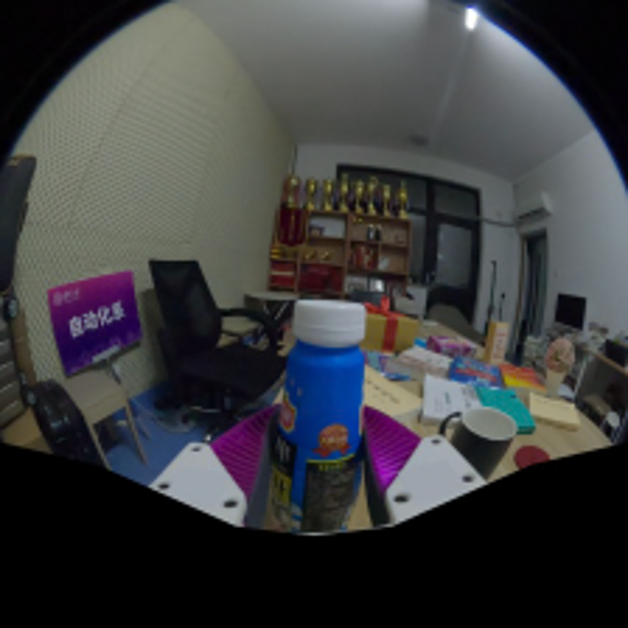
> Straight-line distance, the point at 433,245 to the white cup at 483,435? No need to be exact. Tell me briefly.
Around 12 feet.
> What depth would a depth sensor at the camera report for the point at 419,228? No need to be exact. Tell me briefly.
Maybe 11 feet.
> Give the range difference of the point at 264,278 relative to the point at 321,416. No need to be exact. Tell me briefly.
10 feet.
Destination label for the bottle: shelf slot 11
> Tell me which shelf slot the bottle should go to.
Shelf slot 11
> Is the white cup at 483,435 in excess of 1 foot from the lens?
no
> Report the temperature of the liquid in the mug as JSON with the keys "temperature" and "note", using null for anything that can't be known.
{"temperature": null, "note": "A photo can't show the temperature of a mug's contents."}
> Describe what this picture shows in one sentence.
A wide-angle view of an office-like room shows a gripper with a bottle in front of a cluttered table, with black chairs, a purple sign and shelves topped with gold trophies behind.
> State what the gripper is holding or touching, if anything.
The gripper is holding a blue bottle with a white cap.
